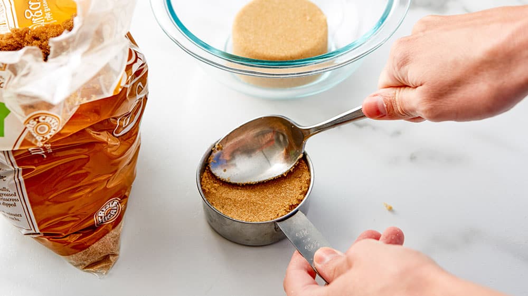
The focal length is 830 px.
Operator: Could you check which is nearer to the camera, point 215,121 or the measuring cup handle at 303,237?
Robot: The measuring cup handle at 303,237.
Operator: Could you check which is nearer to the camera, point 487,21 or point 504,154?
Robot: Point 487,21.
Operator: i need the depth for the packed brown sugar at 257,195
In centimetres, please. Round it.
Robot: 57 centimeters.
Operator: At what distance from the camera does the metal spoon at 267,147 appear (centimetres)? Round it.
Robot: 60 centimeters.
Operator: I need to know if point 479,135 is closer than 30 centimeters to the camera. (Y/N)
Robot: N.
